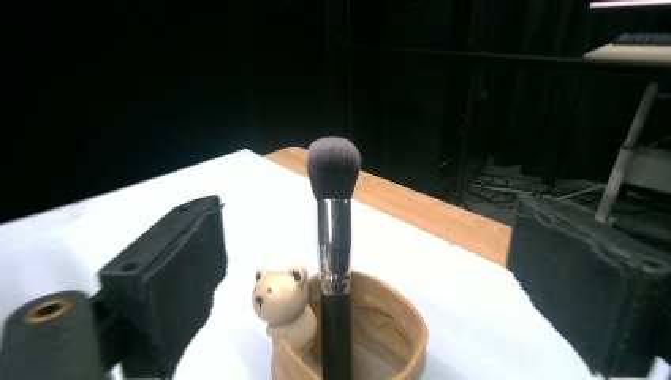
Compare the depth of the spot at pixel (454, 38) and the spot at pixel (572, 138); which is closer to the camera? The spot at pixel (454, 38)
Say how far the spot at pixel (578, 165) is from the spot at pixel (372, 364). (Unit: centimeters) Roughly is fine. About 196 cm
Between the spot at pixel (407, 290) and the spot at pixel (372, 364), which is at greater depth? The spot at pixel (407, 290)
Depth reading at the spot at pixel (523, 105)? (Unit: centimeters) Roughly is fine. About 179 cm
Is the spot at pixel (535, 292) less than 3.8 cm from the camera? Nope
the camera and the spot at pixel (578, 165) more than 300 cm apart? Nope
